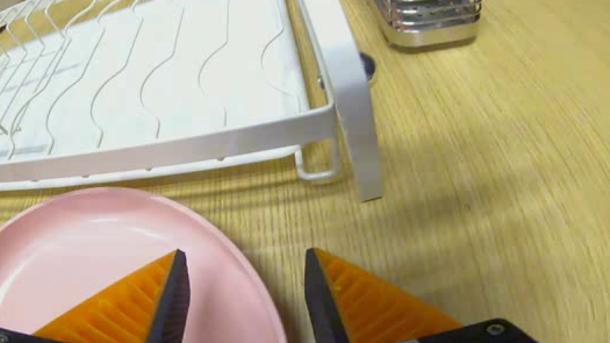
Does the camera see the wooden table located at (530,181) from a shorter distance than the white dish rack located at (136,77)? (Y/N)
Y

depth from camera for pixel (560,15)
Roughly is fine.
Maybe 0.25 meters.

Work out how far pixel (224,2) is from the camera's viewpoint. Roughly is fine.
0.30 meters, roughly.

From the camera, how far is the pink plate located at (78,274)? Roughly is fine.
I'd say 0.17 meters.

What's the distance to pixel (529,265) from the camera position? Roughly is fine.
0.15 meters from the camera.

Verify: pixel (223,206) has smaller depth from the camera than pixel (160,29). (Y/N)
Y

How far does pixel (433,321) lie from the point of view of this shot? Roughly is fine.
Depth: 0.10 meters.

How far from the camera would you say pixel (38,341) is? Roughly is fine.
Looks like 0.07 meters.

